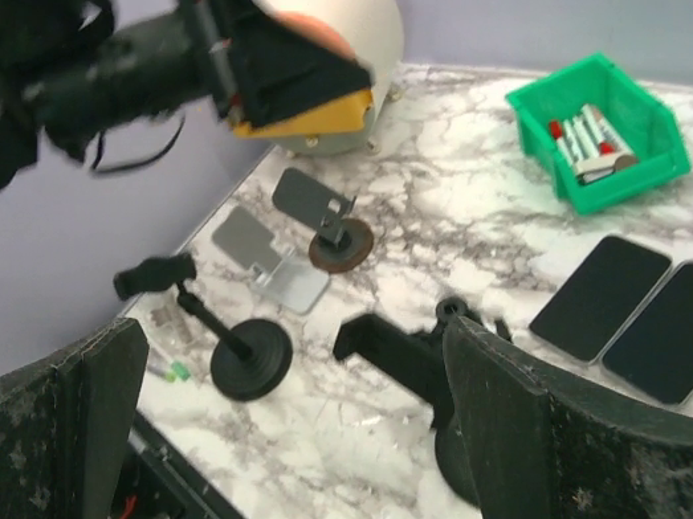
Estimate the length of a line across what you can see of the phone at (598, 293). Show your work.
Physical span ≈ 7.0 cm
Opposite edges: (574, 273), (629, 318)
Apparent span = sqrt((629 - 574)^2 + (318 - 273)^2) = 71 px
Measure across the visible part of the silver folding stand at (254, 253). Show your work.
Physical span ≈ 15.5 cm
Opposite edges: (220, 226), (315, 302)
Apparent span = sqrt((315 - 220)^2 + (302 - 226)^2) = 122 px
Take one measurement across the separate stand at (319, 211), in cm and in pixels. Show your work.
Physical span ≈ 15.1 cm
Opposite edges: (292, 168), (355, 266)
Apparent span = sqrt((355 - 292)^2 + (266 - 168)^2) = 117 px
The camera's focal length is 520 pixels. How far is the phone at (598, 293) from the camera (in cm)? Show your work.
Distance = focal length * physical span / apparent span = 520 * 7.0 / 71 = 51.3 cm
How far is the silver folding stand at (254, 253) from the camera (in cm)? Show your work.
Distance = focal length * physical span / apparent span = 520 * 15.5 / 122 = 66.1 cm
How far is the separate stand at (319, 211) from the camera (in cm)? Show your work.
Distance = focal length * physical span / apparent span = 520 * 15.1 / 117 = 67.1 cm
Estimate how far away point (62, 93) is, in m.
0.31
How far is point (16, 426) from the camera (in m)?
0.09
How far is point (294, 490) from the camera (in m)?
0.54
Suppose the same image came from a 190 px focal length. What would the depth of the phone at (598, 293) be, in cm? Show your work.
Distance = focal length * physical span / apparent span = 190 * 7.0 / 71 = 18.7 cm
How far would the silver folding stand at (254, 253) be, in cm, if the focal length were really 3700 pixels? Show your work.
Distance = focal length * physical span / apparent span = 3700 * 15.5 / 122 = 470.1 cm
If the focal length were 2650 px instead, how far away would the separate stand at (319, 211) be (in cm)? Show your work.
Distance = focal length * physical span / apparent span = 2650 * 15.1 / 117 = 342.0 cm
